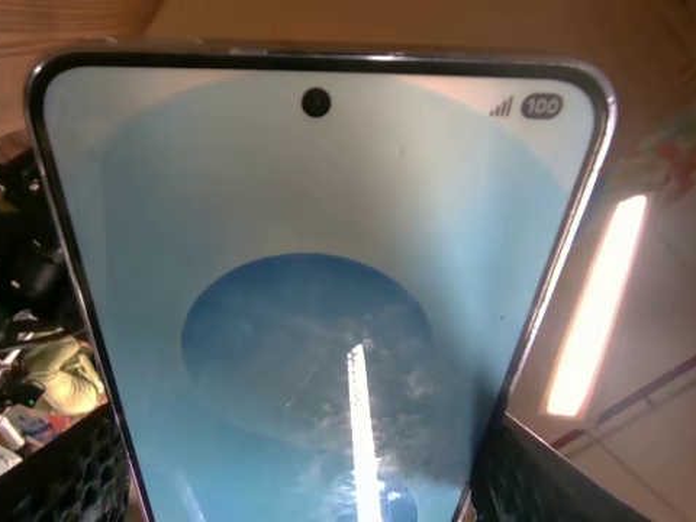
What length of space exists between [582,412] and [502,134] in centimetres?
172.7

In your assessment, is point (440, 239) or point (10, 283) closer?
point (440, 239)

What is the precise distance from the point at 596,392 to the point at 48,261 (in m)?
1.714

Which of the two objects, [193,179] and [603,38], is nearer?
[193,179]

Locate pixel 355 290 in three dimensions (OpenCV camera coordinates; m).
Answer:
(0.001, 0.004, 0.069)

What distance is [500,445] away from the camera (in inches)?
3.22

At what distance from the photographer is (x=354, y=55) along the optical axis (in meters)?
0.054

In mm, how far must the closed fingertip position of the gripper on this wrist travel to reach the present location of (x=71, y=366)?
1844

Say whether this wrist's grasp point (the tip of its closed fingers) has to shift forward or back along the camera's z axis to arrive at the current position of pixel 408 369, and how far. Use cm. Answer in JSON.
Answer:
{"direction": "back", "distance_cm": 1.8}

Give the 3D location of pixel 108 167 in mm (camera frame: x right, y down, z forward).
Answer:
(-31, -12, 58)

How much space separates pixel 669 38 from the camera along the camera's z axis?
0.762 metres

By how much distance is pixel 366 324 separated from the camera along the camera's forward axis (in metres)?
0.072

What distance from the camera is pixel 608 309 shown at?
163.4 centimetres

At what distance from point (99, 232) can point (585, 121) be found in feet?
0.209

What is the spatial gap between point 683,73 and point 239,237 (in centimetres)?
94.7

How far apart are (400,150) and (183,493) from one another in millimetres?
79

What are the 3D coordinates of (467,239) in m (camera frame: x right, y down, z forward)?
(0.016, -0.003, 0.065)

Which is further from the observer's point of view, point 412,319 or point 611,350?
point 611,350

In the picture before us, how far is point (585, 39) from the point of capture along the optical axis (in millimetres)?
769

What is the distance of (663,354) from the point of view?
1.809 meters

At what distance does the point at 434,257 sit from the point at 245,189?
0.089ft

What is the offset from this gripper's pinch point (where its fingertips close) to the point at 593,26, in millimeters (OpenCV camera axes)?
(387, -396, 665)

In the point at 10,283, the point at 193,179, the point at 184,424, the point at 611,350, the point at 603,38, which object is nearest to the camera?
the point at 193,179

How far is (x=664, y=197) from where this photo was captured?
6.331 ft

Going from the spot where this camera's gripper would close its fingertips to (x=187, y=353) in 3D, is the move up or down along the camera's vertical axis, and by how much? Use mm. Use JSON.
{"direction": "up", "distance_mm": 19}

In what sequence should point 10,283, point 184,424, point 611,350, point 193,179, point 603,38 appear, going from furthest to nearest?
point 611,350, point 603,38, point 10,283, point 184,424, point 193,179

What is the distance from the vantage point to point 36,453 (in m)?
0.065
